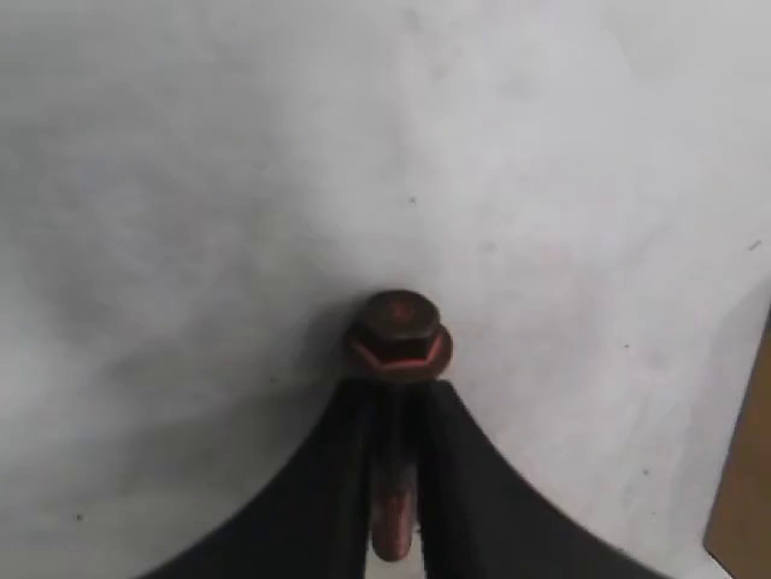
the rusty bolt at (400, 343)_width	0.02 m
